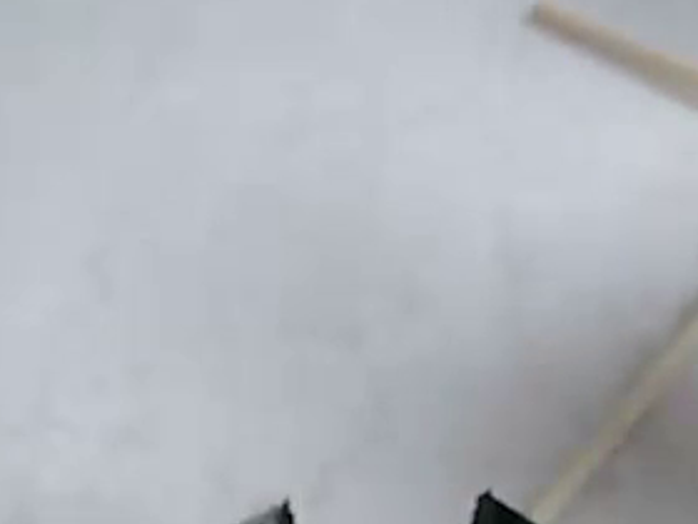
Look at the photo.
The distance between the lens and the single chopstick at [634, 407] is 22.8 centimeters.
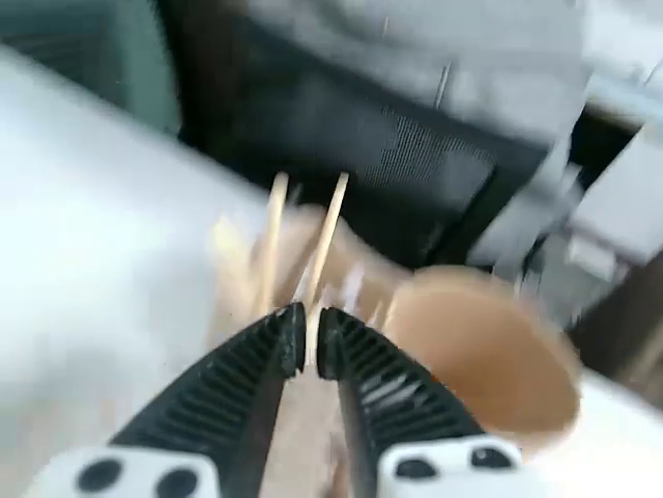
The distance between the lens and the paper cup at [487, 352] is 20.3 centimeters.
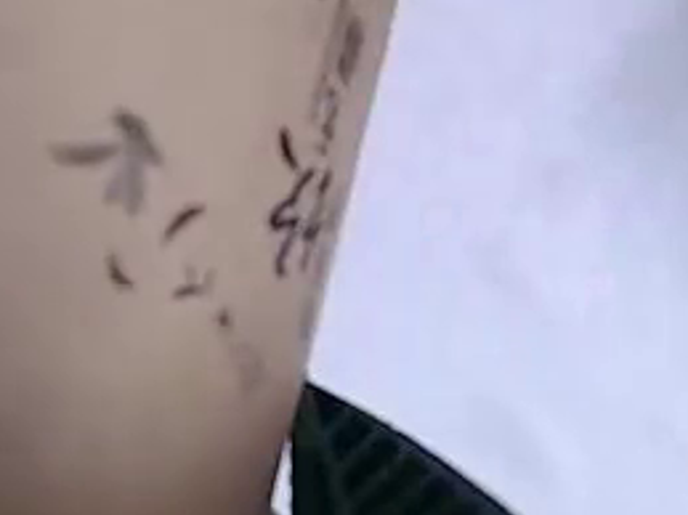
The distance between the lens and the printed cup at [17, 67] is 11.1 centimeters.
